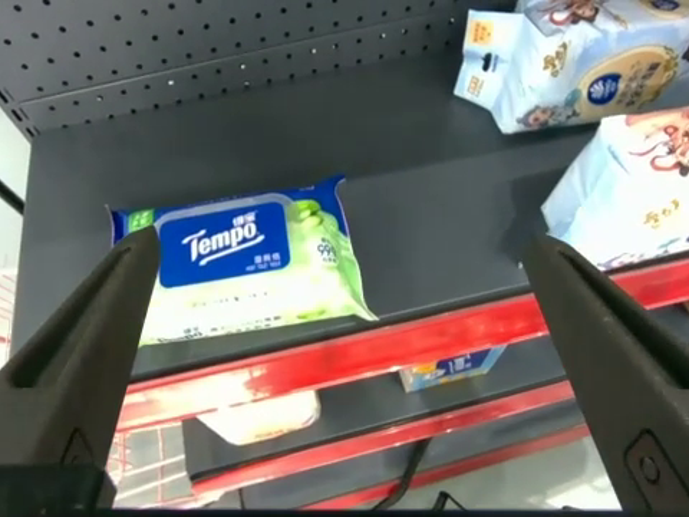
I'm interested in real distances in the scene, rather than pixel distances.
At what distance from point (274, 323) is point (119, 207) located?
0.211 metres

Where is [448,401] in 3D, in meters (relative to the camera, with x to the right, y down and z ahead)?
(0.158, 0.221, 0.744)

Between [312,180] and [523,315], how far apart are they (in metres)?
0.213

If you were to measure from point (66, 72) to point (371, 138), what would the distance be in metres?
0.305

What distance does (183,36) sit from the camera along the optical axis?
44.5 cm

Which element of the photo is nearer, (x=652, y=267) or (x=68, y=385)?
(x=68, y=385)

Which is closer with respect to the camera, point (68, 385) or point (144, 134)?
point (68, 385)

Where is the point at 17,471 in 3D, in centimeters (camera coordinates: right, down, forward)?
(-4.3, 2.8, 5.8)

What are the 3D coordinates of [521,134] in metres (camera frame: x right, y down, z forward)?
(0.166, -0.118, 0.464)

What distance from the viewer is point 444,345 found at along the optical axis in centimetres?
37.7

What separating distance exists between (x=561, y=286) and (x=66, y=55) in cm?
49.1

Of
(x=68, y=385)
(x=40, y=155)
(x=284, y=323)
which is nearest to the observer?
(x=68, y=385)

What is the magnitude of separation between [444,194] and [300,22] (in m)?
0.221

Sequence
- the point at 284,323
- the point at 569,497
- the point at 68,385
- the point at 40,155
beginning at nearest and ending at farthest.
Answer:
the point at 68,385, the point at 284,323, the point at 40,155, the point at 569,497

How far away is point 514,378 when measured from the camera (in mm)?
764

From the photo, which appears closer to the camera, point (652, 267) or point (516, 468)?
point (652, 267)

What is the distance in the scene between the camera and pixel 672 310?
2.737 ft

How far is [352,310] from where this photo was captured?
1.104ft

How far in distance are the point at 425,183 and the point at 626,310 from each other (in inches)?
13.76

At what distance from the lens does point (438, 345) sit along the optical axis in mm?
376

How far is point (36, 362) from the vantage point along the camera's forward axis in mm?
78

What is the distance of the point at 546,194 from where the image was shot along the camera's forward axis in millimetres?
428

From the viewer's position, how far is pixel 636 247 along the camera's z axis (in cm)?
35.7
